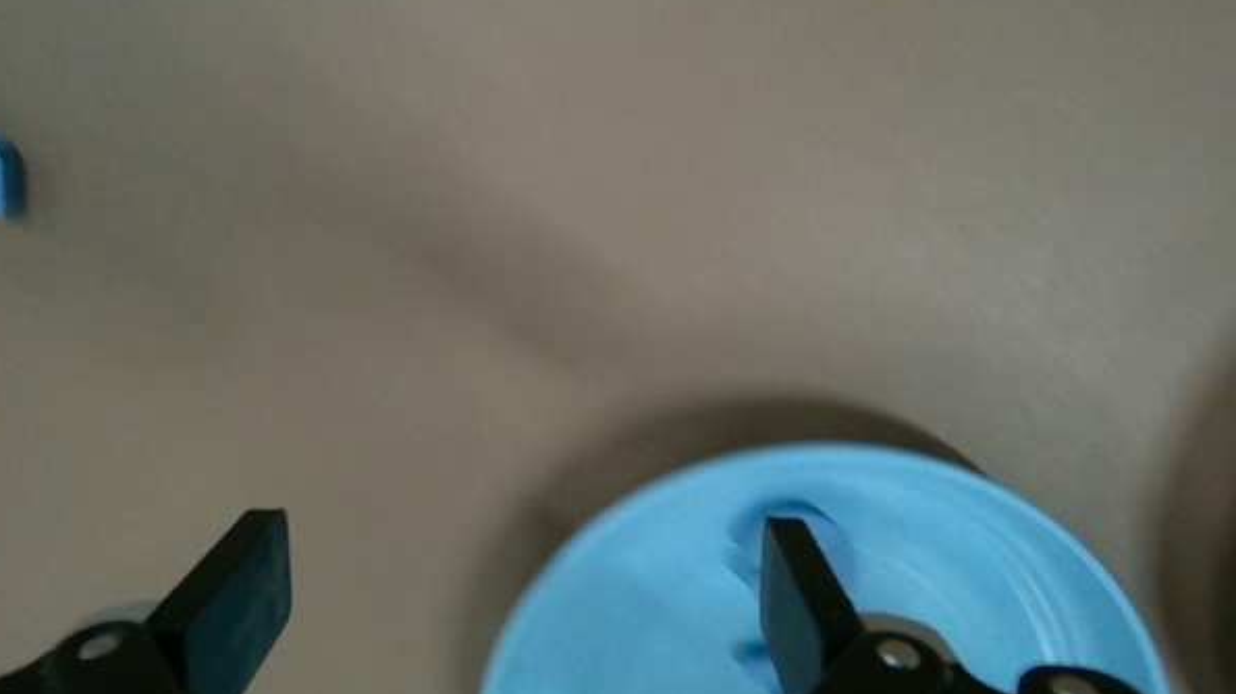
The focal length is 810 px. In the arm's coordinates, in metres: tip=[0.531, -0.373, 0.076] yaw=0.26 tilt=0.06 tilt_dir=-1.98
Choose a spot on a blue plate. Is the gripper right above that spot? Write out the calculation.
Blue plate: pixel (634, 636)
Where the gripper would land: (554, 417)
Offset right in the picture ≈ 0.023 m
Offset up in the picture ≈ -0.067 m
Picture right, in the arm's axes = (cos(yaw), sin(yaw)) = (cos(0.26), sin(0.26)) = (0.966, 0.257)
Picture up, in the arm's axes = (-sin(yaw), cos(yaw)) = (-0.257, 0.966)
Move = offset right × picture right + offset up × picture up = 0.023 × (0.966, 0.257) + (-0.067) × (-0.257, 0.966) = (0.039, -0.059) m
Target = tip + move = (0.531, -0.373) + (0.039, -0.059) = (0.570, -0.432) m
Distance to move = √(0.039² + (-0.059)²) = 0.071 m
Lined up (within 0.02 m)? 0.071 ≥ 0.02, so no
